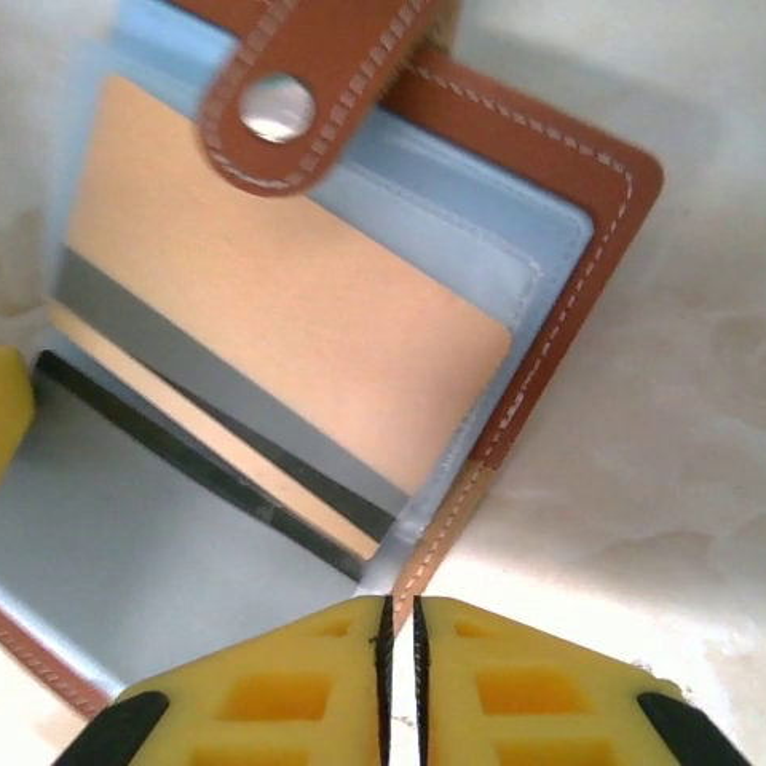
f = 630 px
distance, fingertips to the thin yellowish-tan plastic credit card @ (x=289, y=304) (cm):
6
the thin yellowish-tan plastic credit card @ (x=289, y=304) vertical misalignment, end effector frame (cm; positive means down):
-4
